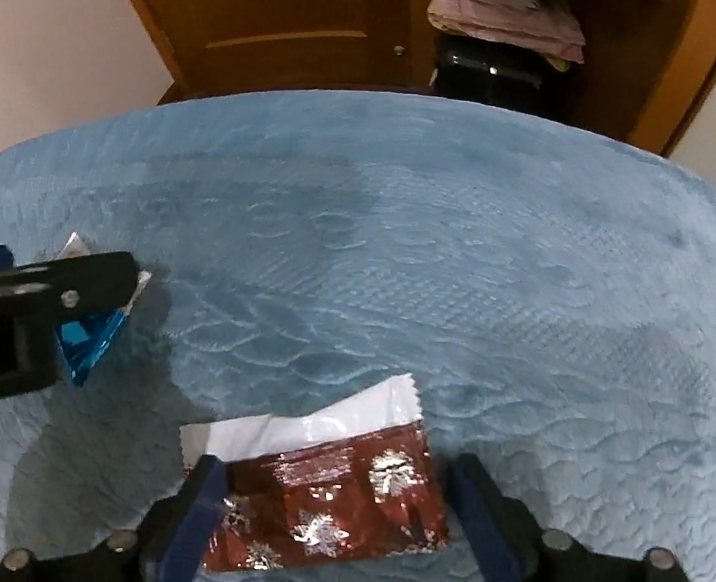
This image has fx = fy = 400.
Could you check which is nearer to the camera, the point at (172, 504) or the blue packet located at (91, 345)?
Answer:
the point at (172, 504)
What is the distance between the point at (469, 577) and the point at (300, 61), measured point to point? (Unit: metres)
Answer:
1.331 m
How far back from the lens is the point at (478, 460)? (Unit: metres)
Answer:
0.104 m
